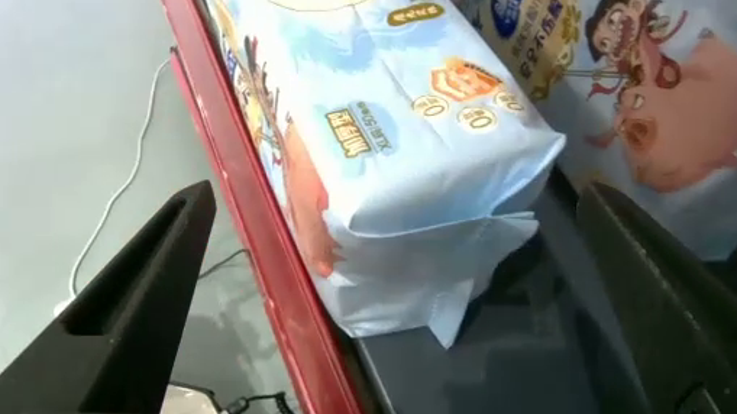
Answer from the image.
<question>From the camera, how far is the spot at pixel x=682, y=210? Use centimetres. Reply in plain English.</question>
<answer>In camera coordinates, the spot at pixel x=682, y=210 has a depth of 18.0 centimetres.</answer>
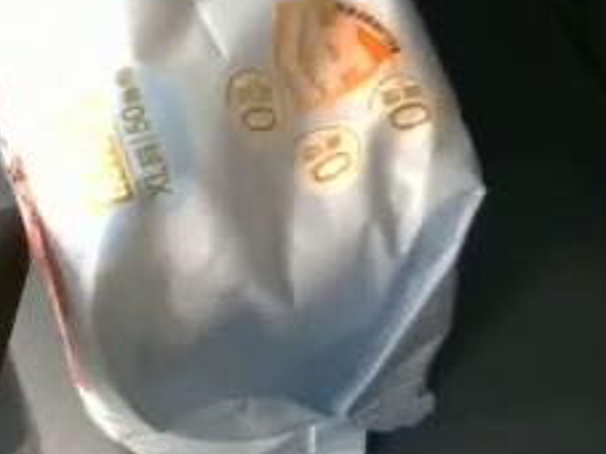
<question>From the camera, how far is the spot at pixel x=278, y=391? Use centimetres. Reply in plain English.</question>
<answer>In camera coordinates, the spot at pixel x=278, y=391 has a depth of 11.9 centimetres.</answer>
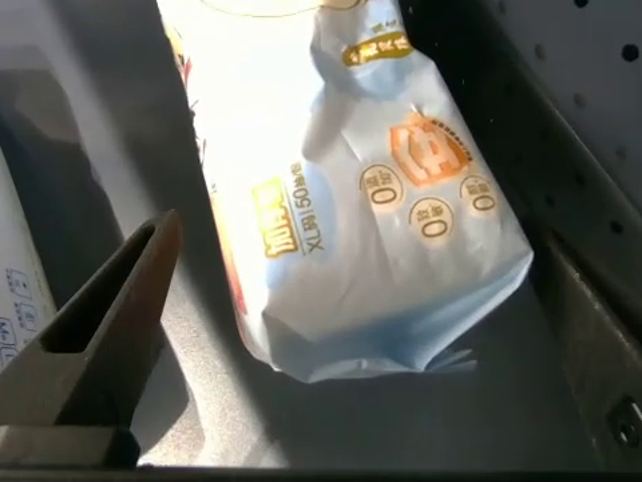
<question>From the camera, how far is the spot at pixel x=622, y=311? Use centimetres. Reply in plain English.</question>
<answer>In camera coordinates, the spot at pixel x=622, y=311 has a depth of 8.9 centimetres.</answer>
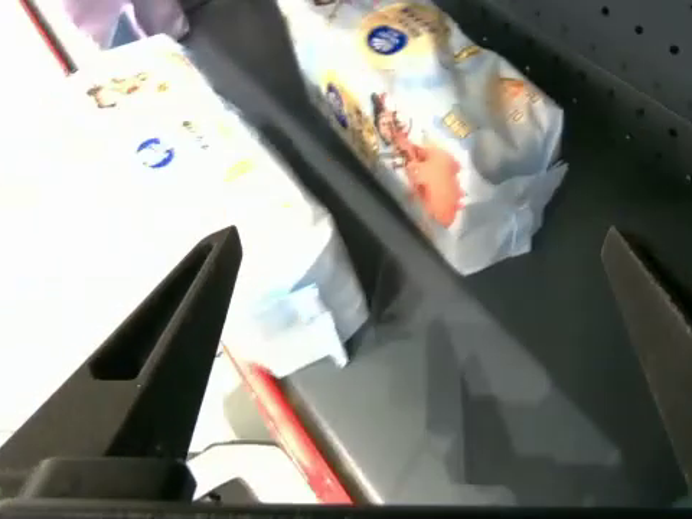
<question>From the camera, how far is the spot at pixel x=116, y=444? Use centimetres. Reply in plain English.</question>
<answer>In camera coordinates, the spot at pixel x=116, y=444 has a depth of 7.2 centimetres.</answer>
